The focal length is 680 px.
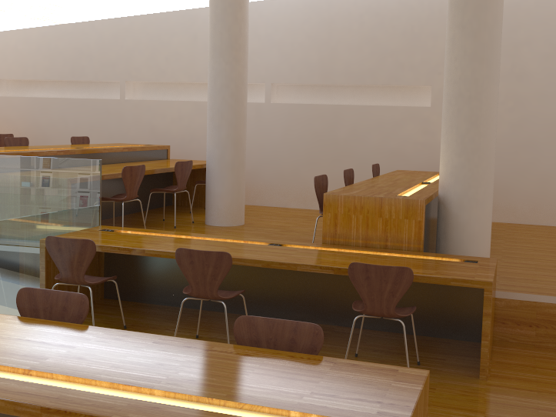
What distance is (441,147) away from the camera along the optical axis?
17.4 feet

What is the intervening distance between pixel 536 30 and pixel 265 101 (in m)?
3.50

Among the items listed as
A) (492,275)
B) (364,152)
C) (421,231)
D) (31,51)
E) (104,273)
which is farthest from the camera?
(31,51)

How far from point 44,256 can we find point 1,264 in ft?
1.02

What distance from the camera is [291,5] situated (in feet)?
28.8

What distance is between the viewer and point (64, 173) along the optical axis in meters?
5.81

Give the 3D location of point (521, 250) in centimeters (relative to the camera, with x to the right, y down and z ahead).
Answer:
(229, 40, 632)

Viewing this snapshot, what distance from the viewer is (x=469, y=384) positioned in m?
4.00

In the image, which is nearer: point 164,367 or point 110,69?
point 164,367

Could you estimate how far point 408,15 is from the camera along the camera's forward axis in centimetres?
828

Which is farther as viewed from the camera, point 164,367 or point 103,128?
point 103,128

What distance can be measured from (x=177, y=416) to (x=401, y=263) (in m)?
2.61

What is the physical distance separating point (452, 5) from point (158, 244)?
2843 mm

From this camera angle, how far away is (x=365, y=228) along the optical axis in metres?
5.02

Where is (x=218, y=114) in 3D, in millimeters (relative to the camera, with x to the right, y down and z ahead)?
(-623, -996, 7225)

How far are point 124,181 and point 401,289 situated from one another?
3.20 m

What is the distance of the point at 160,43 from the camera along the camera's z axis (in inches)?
373

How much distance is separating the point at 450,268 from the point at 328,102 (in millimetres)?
5007

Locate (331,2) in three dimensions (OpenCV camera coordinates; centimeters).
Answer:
(68, -263, 860)

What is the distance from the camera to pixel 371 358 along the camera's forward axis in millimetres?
4417

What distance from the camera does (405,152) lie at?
8485 mm

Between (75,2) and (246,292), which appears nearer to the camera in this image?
(246,292)

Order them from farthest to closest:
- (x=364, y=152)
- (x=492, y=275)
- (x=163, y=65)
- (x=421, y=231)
(x=163, y=65), (x=364, y=152), (x=421, y=231), (x=492, y=275)
